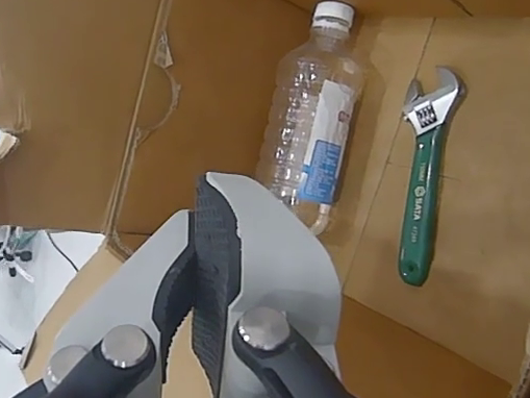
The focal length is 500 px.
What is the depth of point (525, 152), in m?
0.31
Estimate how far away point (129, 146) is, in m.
0.39
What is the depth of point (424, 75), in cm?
36.6
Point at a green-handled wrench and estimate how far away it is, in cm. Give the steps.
Position in the image: (426, 174)
Endpoints: (401, 278), (440, 68)
Span in the image = sqrt((440 - 401)^2 + (278 - 68)^2) = 214 px
True span: about 15.5 cm
Distance from the camera = focal length * true span / span in the image = 500 * 15.5 / 214 = 36.2 cm
